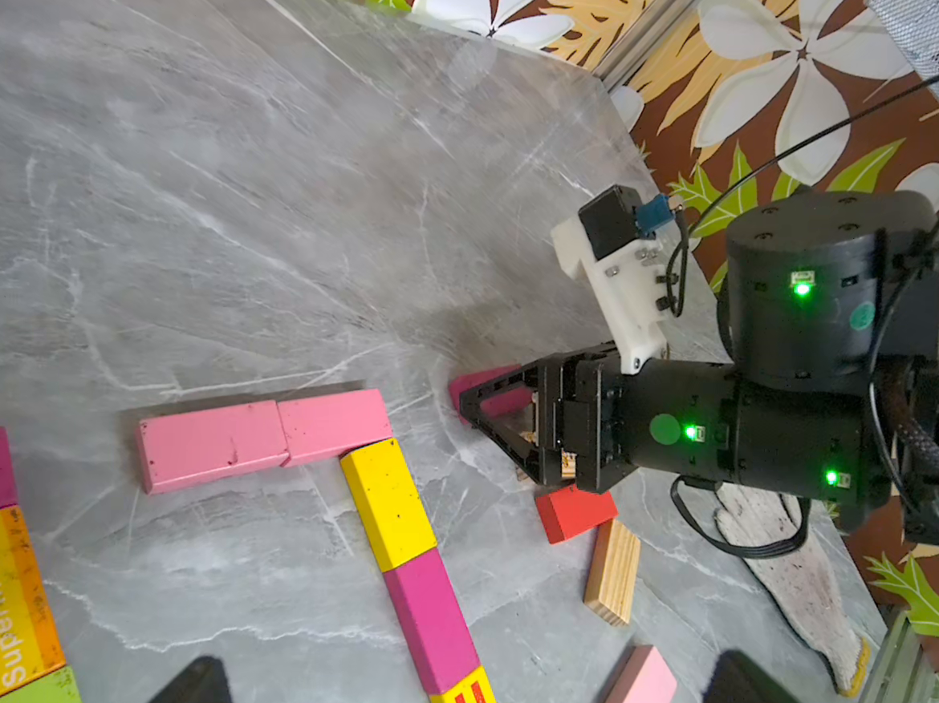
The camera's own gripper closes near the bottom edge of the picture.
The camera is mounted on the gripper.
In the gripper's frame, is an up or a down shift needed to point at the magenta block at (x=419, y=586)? It's down.
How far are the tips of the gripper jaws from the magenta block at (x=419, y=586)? About 19.0 cm straight-line.
